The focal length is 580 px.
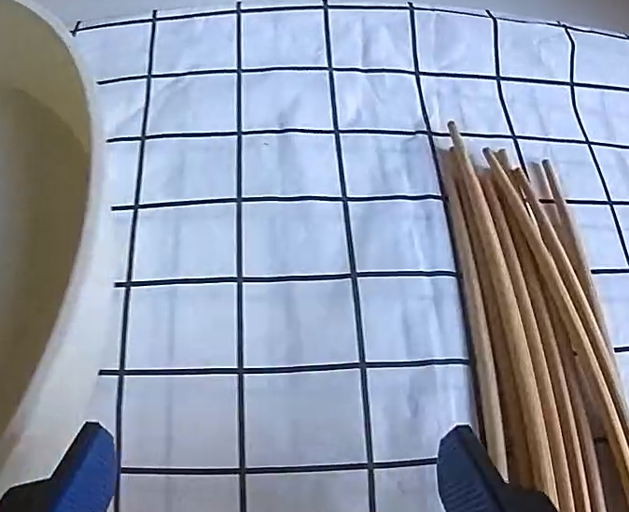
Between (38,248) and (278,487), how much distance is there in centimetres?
13.2

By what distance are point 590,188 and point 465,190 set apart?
0.074 meters

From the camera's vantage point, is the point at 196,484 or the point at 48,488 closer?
the point at 48,488

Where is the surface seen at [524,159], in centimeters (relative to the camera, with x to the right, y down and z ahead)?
(10.7, -5.0, 27.6)

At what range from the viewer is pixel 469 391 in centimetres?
21.7

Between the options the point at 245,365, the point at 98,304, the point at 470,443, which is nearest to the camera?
the point at 470,443

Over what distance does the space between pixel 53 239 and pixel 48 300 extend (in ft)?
0.088

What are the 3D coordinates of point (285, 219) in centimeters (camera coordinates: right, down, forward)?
(-1.3, -1.6, 24.9)

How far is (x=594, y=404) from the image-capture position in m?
0.212

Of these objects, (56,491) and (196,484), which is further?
(196,484)

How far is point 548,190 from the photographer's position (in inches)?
10.52

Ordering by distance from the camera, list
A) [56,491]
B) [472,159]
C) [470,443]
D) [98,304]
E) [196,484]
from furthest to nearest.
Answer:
1. [472,159]
2. [196,484]
3. [98,304]
4. [470,443]
5. [56,491]

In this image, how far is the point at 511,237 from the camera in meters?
0.250

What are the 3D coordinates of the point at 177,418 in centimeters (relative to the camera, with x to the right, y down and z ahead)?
(-5.1, 6.1, 20.5)

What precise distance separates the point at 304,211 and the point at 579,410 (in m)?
0.145

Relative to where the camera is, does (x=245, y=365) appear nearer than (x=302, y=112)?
Yes

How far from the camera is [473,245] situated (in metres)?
0.246

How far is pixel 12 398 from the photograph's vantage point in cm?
18.0

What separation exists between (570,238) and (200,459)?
191 millimetres

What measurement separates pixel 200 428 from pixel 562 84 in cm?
26.4

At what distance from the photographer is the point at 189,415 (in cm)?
20.6

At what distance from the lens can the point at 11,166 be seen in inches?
8.97

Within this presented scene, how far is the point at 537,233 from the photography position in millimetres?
243
